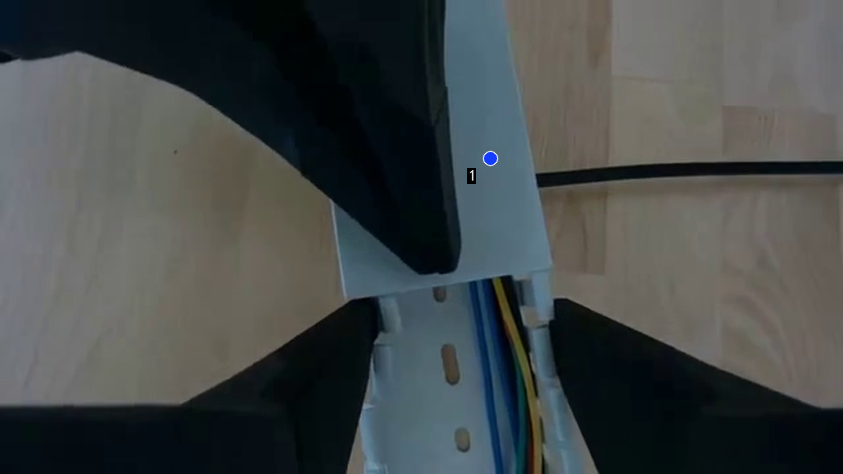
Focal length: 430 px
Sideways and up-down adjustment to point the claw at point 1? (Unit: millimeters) 5 to the right, then 39 up
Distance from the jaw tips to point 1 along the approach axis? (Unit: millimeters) 5
